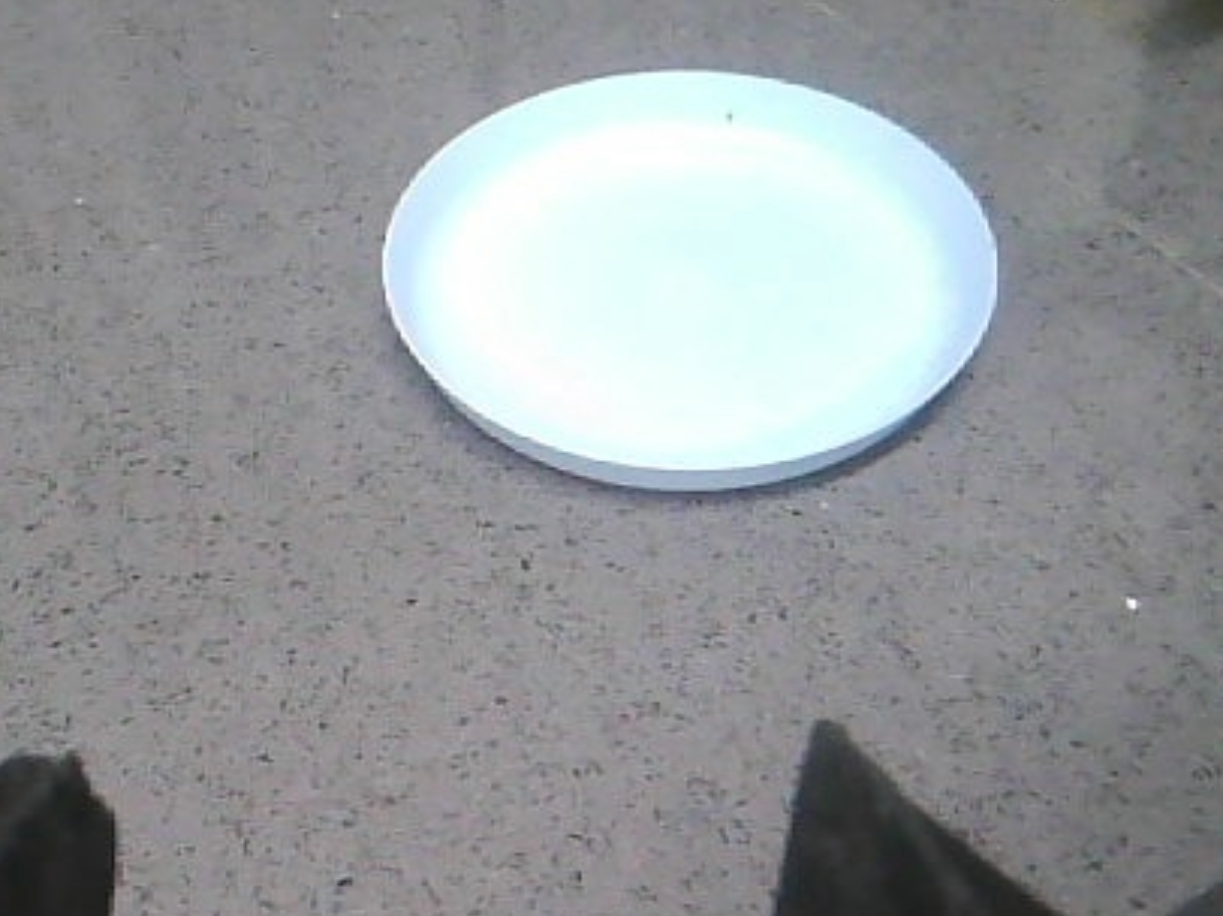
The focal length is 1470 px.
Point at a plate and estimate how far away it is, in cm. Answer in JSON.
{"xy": [679, 278], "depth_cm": 46.2}
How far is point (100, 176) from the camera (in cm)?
52.4
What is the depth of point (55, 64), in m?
0.571
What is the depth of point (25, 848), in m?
0.099
